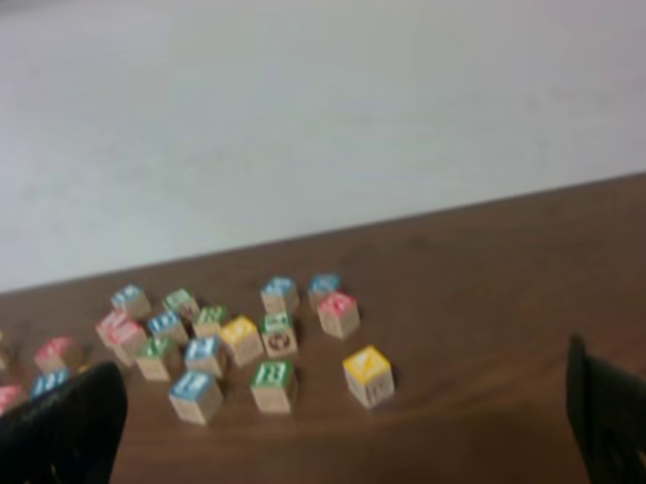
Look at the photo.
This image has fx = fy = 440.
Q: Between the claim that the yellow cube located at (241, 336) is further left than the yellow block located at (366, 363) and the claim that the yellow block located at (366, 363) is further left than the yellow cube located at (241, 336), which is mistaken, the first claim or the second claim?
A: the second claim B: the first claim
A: A
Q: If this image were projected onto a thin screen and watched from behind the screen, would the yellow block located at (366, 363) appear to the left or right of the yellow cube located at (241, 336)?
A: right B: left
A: B
